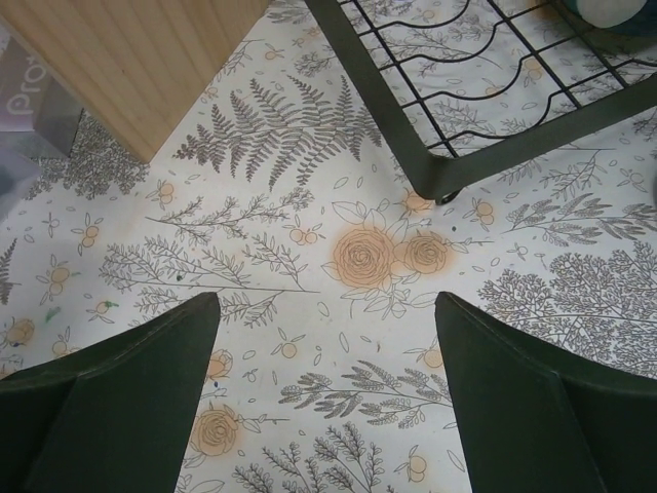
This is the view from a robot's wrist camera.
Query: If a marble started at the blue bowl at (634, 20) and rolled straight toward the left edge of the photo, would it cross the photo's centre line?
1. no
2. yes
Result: 2. yes
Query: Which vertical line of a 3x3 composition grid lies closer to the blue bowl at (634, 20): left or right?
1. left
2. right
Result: 2. right
